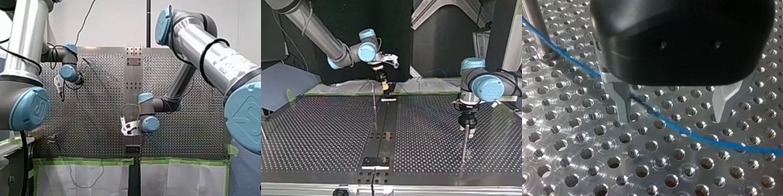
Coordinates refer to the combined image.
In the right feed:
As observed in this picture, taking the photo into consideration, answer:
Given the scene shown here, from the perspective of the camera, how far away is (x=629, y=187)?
156 mm

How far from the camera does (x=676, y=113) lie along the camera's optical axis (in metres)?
0.194

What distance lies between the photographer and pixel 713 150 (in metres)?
0.175

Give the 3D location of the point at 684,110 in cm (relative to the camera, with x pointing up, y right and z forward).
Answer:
(-1.0, 2.5, 19.7)

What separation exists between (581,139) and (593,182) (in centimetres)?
3.4

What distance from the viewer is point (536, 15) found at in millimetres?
198

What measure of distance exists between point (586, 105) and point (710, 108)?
0.325 feet

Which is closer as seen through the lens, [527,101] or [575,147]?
[575,147]

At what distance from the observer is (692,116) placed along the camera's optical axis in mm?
193

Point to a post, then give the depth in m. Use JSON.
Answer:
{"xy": [533, 25], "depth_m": 0.203}

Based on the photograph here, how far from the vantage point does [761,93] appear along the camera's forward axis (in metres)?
0.212

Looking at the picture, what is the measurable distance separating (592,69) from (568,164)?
3.58 inches

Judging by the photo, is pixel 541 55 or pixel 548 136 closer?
pixel 548 136

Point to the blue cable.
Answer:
[691,134]

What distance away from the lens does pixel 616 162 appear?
0.173 m

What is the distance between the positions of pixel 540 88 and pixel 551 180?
3.27 inches

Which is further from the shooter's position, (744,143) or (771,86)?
(771,86)

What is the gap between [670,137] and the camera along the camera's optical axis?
182mm

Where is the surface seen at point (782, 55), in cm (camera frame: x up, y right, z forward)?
(4.2, 12.8, 24.6)
